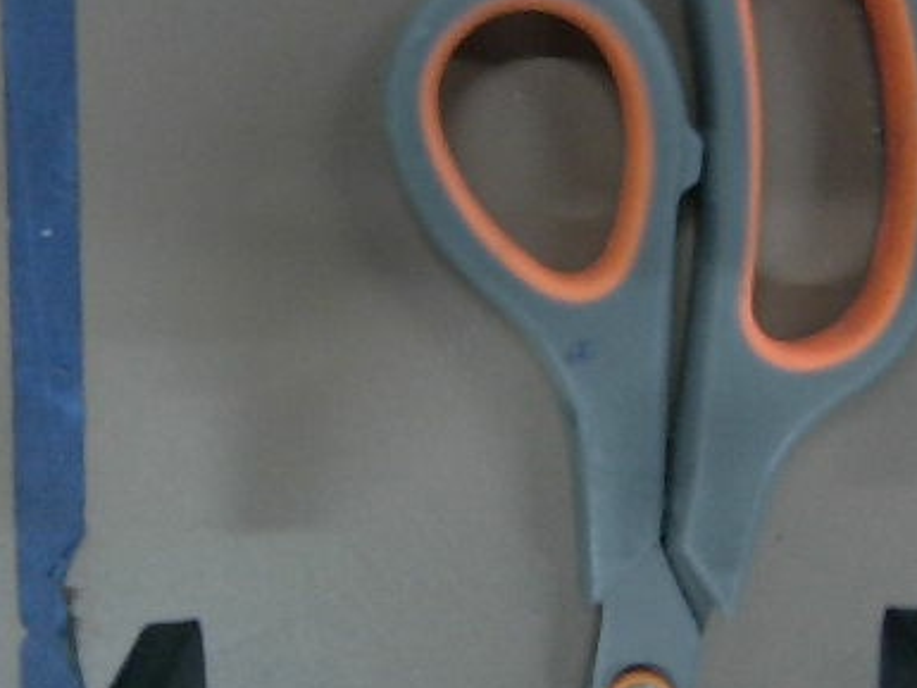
* **the scissors at [637, 432] z-depth:** 16.1 centimetres
* **lateral gap from the jaws to the scissors at [637, 432]:** 1.5 centimetres right
* **Up/down (gripper camera) from the gripper's centerline to the scissors at [637, 432]:** Up
